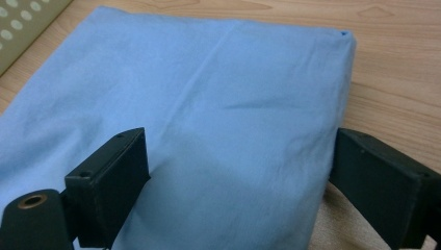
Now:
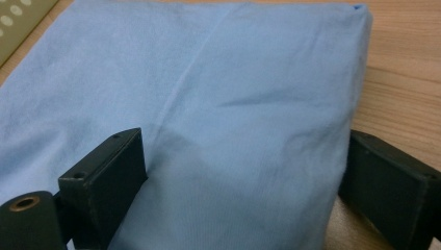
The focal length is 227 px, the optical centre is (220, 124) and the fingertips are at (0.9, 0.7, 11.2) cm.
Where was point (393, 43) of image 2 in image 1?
[374, 63]
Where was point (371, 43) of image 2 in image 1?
[355, 63]
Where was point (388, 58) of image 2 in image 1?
[369, 76]
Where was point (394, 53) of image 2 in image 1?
[374, 72]
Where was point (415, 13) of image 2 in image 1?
[392, 38]
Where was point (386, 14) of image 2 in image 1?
[368, 37]
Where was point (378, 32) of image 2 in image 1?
[361, 53]
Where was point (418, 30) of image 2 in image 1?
[394, 53]
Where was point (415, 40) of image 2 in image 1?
[391, 61]
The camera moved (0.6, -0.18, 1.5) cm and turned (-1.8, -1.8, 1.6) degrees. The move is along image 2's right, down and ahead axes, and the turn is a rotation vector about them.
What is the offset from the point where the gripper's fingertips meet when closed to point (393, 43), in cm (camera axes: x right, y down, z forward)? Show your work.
In image 1: (374, 63)
Lens distortion: small
Without the rotation = (374, 63) rotated by (1.8, 1.8, -1.6) degrees = (384, 49)
Shift in x = 384 - 393 = -9 px, too small to triangulate
Depth by eye: about 12.0 cm
Right of the camera: about 9.3 cm
Down from the camera: about -4.4 cm
From the fingertips = (right, down, depth) - fingertips = (9.3, -4.4, 12.0) - (0.9, 0.7, 11.2) = (8.4, -5.1, 0.8) cm
Between the fingers? no
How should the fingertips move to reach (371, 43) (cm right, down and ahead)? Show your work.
In image 1: (355, 63)
Lens distortion: small
Without the rotation = (355, 63) rotated by (1.8, 1.8, -1.6) degrees = (364, 50)
Shift in x = 364 - 371 = -7 px, too small to triangulate
Depth by eye: about 12.4 cm
Right of the camera: about 8.4 cm
Down from the camera: about -4.5 cm
From the fingertips = (right, down, depth) - fingertips = (8.4, -4.5, 12.4) - (0.9, 0.7, 11.2) = (7.5, -5.2, 1.2) cm
Between the fingers? no
